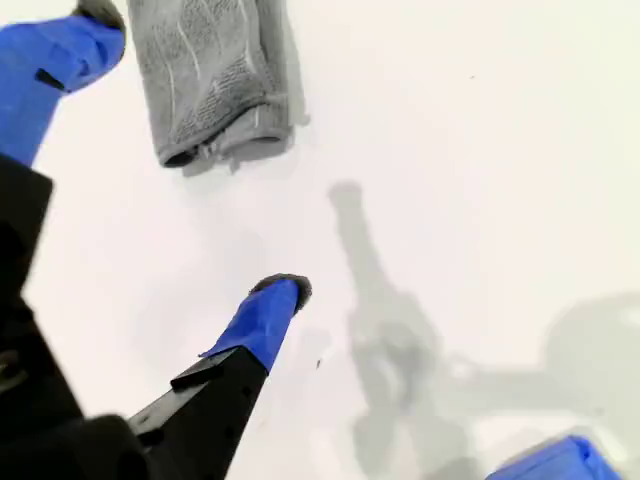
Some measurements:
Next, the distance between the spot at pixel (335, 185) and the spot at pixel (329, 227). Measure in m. 0.021 m
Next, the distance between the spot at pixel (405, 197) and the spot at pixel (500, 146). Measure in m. 0.046 m
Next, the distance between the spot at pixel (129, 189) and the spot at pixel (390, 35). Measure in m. 0.186 m
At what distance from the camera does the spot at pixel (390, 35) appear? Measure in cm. 20.6 cm
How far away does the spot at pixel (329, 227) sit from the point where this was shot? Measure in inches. 9.0 in
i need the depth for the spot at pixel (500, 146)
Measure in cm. 19.1 cm
